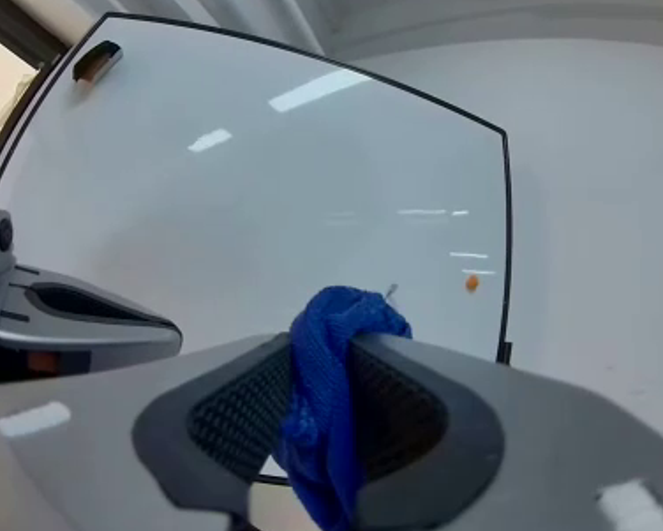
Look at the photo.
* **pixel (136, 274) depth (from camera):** 40.6 cm
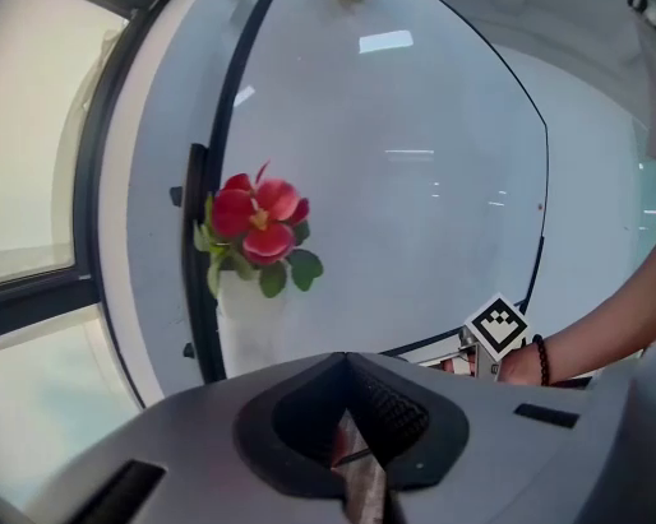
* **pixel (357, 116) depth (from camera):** 23.3 cm
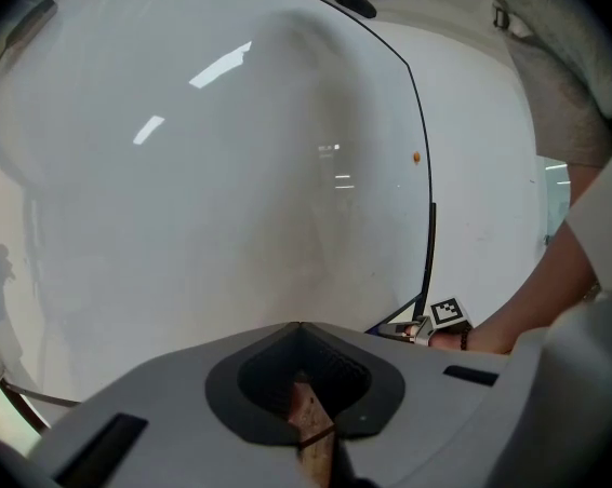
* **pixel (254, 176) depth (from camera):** 18.2 cm
